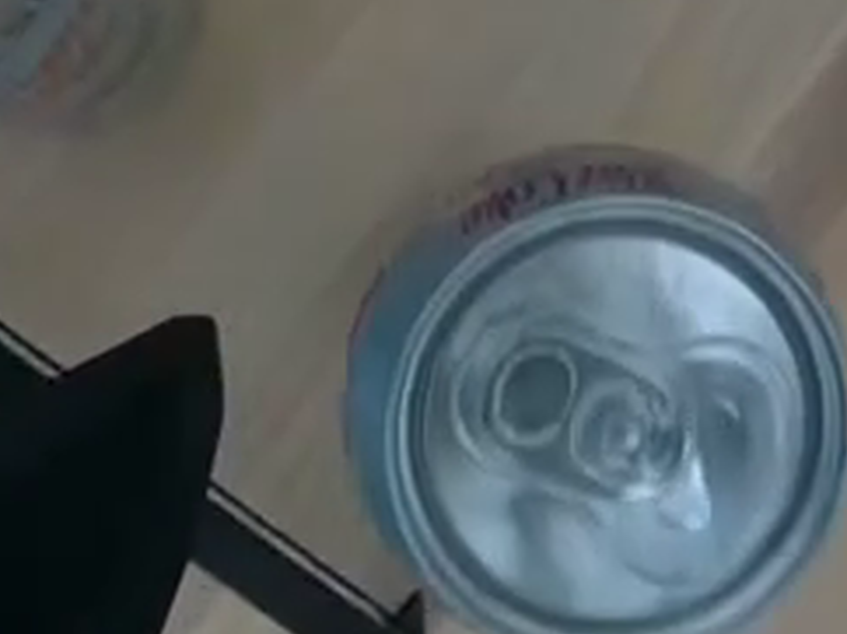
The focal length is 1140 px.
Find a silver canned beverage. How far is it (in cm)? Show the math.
Pixel: (593, 348)
Edge pixels: (445, 214), (762, 610)
Span in pixels = sqrt((762 - 445)^2 + (610 - 214)^2) = 507 px
Actual span ≈ 5.9 cm
Depth = focal length * actual span / span in pixels = 1140 * 5.9 / 507 = 13.3 cm
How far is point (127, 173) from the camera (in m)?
0.24
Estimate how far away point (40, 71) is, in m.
0.16
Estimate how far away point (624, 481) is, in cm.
12.7
